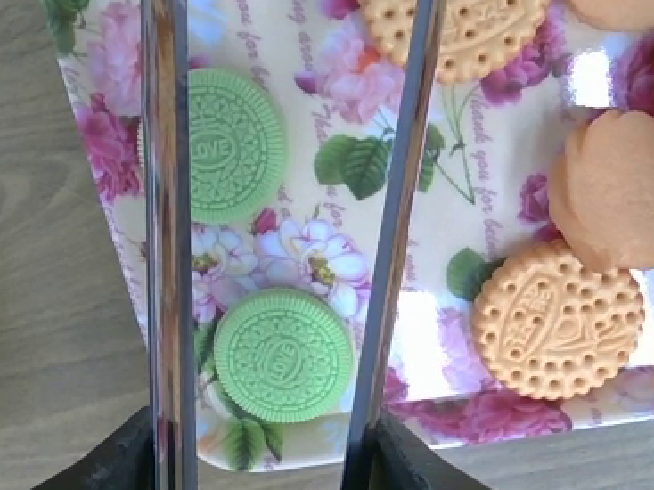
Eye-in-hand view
Input: From where this photo was taken, how far away is the floral tray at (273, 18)?
a. 37 centimetres
b. 71 centimetres
c. 136 centimetres
d. 19 centimetres
Output: d
